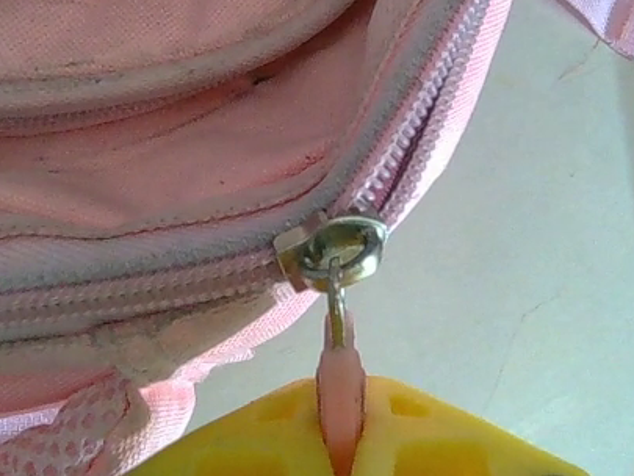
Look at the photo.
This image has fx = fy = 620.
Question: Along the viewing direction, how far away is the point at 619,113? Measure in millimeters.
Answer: 227 mm

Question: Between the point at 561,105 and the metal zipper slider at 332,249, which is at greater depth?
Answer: The point at 561,105

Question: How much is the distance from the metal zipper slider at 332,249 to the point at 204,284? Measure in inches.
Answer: 1.0 in

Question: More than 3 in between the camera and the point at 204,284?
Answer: Yep

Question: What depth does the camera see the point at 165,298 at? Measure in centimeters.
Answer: 10.8 cm

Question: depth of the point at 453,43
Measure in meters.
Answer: 0.100 m

